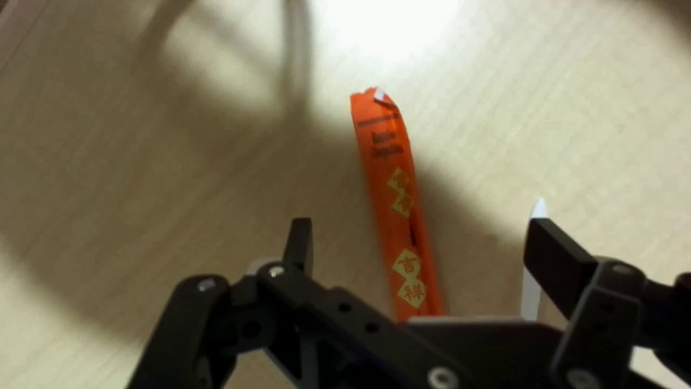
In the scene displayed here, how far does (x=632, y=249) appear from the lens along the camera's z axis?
0.213m

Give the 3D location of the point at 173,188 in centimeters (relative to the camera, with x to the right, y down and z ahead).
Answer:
(-9.7, -0.4, 21.9)

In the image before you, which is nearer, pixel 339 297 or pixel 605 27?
pixel 339 297

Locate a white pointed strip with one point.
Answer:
[532, 292]

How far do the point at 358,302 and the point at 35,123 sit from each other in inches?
8.63

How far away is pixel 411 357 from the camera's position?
2.92 inches

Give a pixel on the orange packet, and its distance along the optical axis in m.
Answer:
(397, 207), 0.210 m

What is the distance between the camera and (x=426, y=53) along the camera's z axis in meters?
0.200

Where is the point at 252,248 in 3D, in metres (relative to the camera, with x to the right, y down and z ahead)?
(-0.054, 0.030, 0.224)

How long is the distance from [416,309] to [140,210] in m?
0.163

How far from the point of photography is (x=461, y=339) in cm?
9.1

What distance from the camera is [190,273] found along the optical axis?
0.747ft

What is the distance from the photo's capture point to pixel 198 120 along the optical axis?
0.212 metres

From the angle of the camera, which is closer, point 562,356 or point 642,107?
point 562,356

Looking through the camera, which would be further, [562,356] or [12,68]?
[12,68]

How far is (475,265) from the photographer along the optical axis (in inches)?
8.63

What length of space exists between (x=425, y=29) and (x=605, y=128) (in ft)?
0.342

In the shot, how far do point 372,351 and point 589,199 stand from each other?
18.2 centimetres

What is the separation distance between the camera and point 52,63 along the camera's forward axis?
209 millimetres
